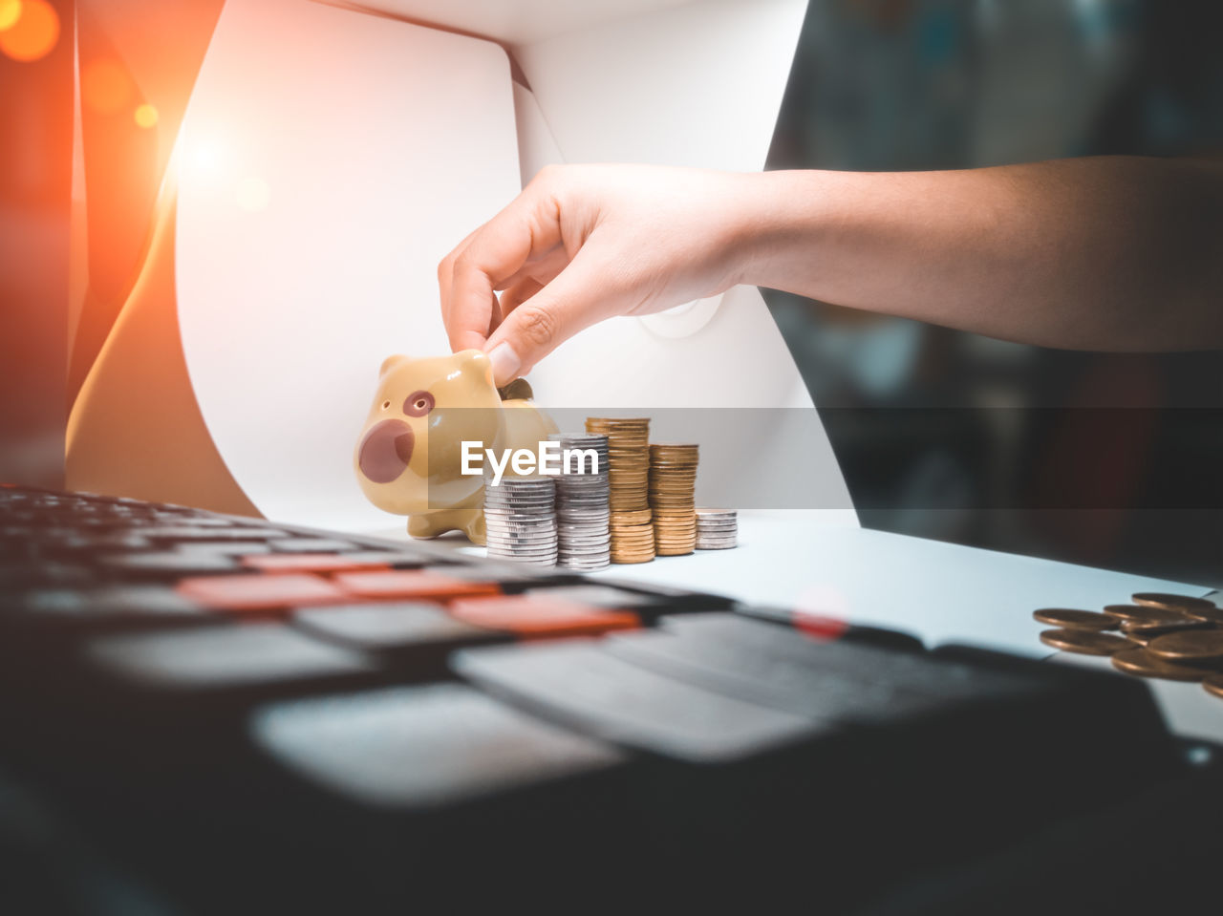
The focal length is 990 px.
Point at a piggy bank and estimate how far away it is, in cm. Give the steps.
Location: (438, 436)
Edge pixels: (389, 511), (489, 365)
Size in the image = √((489 - 389)² + (511 - 365)²) = 177 px
Actual size ≈ 5.1 cm
Distance = focal length × actual size / size in the image = 990 × 5.1 / 177 = 28.5 cm
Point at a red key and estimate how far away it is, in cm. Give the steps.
Location: (540, 616)
Edge pixels: (449, 609), (640, 624)
Size in the image = √((640 - 449)² + (624 - 609)²) = 192 px
Actual size ≈ 1.7 cm
Distance = focal length × actual size / size in the image = 990 × 1.7 / 192 = 8.8 cm
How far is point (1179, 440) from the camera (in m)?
0.238
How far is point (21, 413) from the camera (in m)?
0.325
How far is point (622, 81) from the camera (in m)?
0.400
